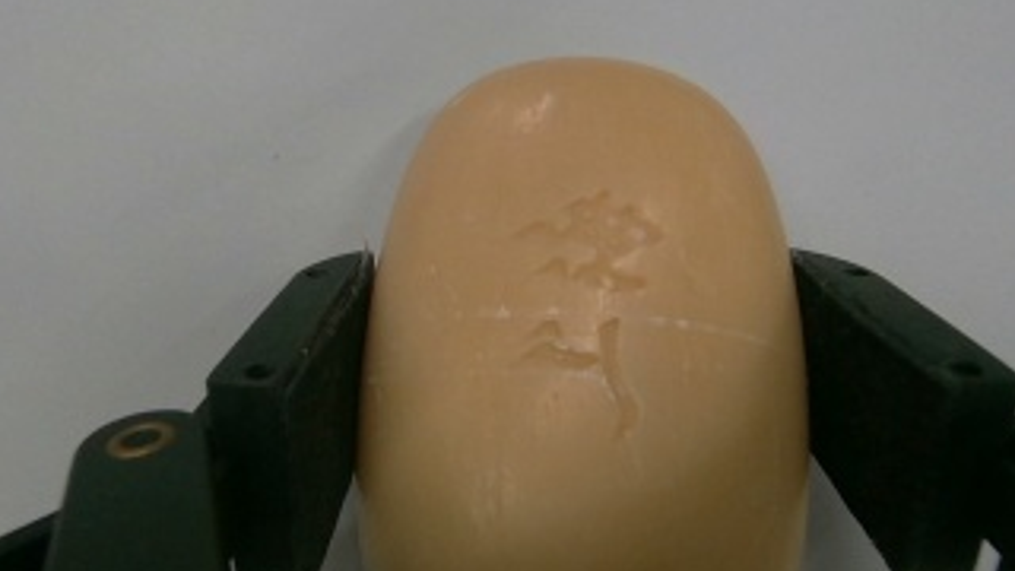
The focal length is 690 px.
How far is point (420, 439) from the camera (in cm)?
7.2
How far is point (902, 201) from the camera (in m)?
0.12
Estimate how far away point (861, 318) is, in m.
0.08
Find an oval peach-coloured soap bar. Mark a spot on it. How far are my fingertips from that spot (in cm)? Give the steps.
Where the fingertips would meet: at (570, 299), depth ~ 11.2 cm
Oval peach-coloured soap bar: at (585, 433), depth ~ 6.9 cm
Ahead = object depth - fingertip depth = 6.9 - 11.2 = -4.3 cm
Right of the fingertips ~ -0.3 cm
Down from the fingertips ~ 1.1 cm
Straight-line distance = sqrt(ahead**2 + right**2 + down**2) = sqrt((-4.3)**2 + (-0.3)**2 + 1.1**2) = 4.4 cm
